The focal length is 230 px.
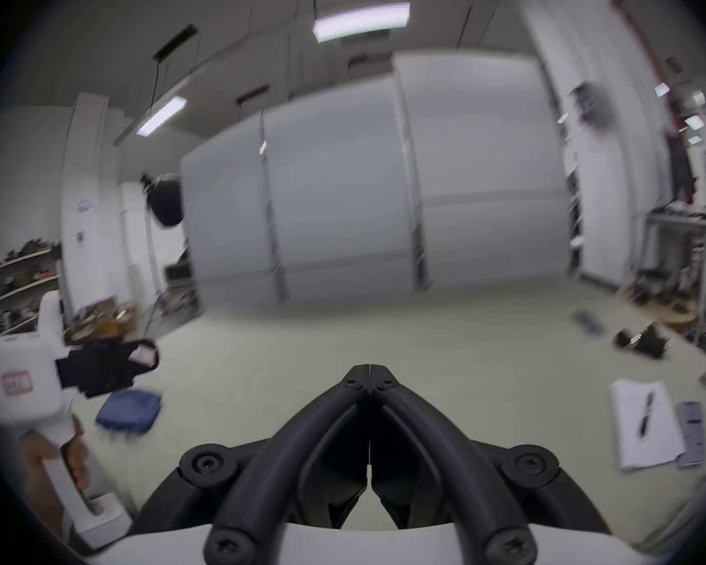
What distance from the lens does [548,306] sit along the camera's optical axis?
834 mm

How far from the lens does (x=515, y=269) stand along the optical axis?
141.3 cm

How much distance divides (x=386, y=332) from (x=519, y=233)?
1.245 m

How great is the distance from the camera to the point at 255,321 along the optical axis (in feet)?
4.497

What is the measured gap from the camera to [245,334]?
3.704 ft

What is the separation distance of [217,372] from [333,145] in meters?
1.538

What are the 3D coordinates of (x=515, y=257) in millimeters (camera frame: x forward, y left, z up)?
(1398, -1160, 168)

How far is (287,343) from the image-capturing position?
968 millimetres

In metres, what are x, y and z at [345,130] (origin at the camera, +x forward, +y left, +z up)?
(1.442, 0.067, 1.079)

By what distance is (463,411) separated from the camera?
0.422 meters

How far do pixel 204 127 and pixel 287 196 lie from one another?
7375 millimetres

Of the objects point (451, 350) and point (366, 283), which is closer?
point (451, 350)

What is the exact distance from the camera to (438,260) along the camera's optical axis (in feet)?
4.924

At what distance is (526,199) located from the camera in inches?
51.15

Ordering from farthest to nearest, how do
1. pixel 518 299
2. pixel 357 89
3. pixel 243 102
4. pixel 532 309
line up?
pixel 243 102 > pixel 357 89 > pixel 518 299 > pixel 532 309

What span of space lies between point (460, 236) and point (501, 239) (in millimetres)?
318

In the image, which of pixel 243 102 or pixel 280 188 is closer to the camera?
pixel 280 188

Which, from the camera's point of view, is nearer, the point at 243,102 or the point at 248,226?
the point at 248,226

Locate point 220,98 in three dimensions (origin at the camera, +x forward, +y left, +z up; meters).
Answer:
(4.398, 3.742, 4.915)

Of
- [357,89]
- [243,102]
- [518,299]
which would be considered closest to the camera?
[518,299]

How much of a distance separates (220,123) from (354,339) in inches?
326.26

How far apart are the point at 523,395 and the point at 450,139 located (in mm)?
1574

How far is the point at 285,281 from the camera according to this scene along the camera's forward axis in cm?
169.9
